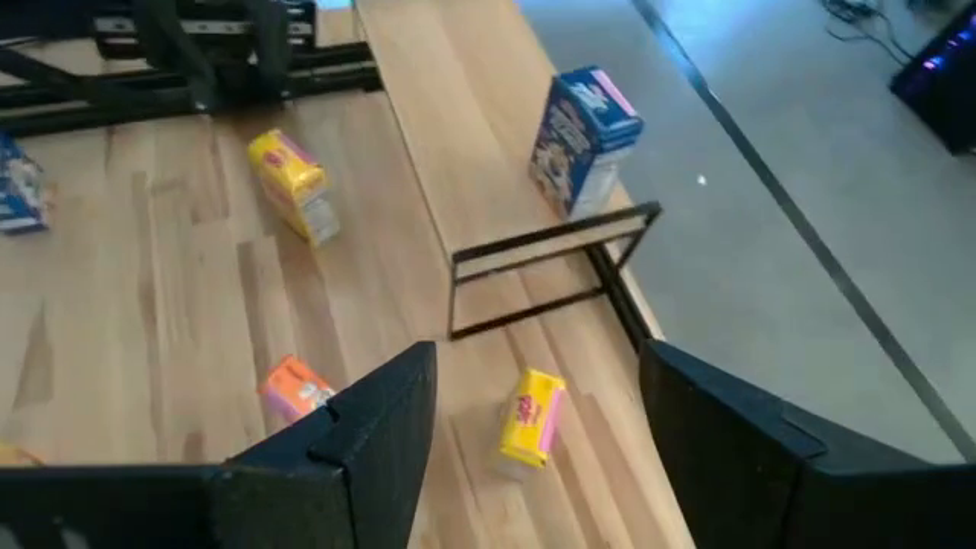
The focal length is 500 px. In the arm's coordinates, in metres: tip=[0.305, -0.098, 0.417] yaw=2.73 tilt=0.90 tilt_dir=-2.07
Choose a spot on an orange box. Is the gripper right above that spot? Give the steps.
Orange box: at (296, 391)
Going straight down, the gripper lands at: (457, 518)
Offset right in the image ≈ -0.137 m
Offset up in the image ≈ 0.080 m
Image right, in the arm's axes = (cos(yaw), sin(yaw)) = (cos(2.73), sin(2.73)) = (-0.916, 0.400)
Image up, in the arm's axes = (-sin(yaw), cos(yaw)) = (-0.400, -0.916)
Move = offset right × image right + offset up × image up = -0.137 × (-0.916, 0.400) + 0.080 × (-0.400, -0.916) = (0.093, -0.128) m
Target = tip + move = (0.305, -0.098) + (0.093, -0.128) = (0.398, -0.226) m
Length of the move = √(0.093² + (-0.128)²) = 0.158 m
Lined up (within 0.02 m)? 0.158 ≥ 0.02, so no
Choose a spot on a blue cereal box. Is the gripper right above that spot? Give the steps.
Blue cereal box: at (590, 127)
Going straight down, the gripper lands at: (457, 518)
Offset right in the image ≈ 0.078 m
Offset up in the image ≈ 0.252 m
Image right, in the arm's axes = (cos(yaw), sin(yaw)) = (cos(2.73), sin(2.73)) = (-0.916, 0.400)
Image up, in the arm's axes = (-sin(yaw), cos(yaw)) = (-0.400, -0.916)
Move = offset right × image right + offset up × image up = 0.078 × (-0.916, 0.400) + 0.252 × (-0.400, -0.916) = (-0.172, -0.200) m
Target = tip + move = (0.305, -0.098) + (-0.172, -0.200) = (0.133, -0.298) m
Length of the move = √((-0.172)² + (-0.200)²) = 0.264 m
Lined up (within 0.02 m)? 0.264 ≥ 0.02, so no
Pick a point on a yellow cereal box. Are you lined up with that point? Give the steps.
Yellow cereal box: at (296, 183)
Going straight down, the gripper lands at: (457, 518)
Offset right in the image ≈ -0.179 m
Offset up in the image ≈ 0.286 m
Image right, in the arm's axes = (cos(yaw), sin(yaw)) = (cos(2.73), sin(2.73)) = (-0.916, 0.400)
Image up, in the arm's axes = (-sin(yaw), cos(yaw)) = (-0.400, -0.916)
Move = offset right × image right + offset up × image up = -0.179 × (-0.916, 0.400) + 0.286 × (-0.400, -0.916) = (0.050, -0.334) m
Target = tip + move = (0.305, -0.098) + (0.050, -0.334) = (0.355, -0.432) m
Length of the move = √(0.050² + (-0.334)²) = 0.338 m
Lined up (within 0.02 m)? 0.338 ≥ 0.02, so no
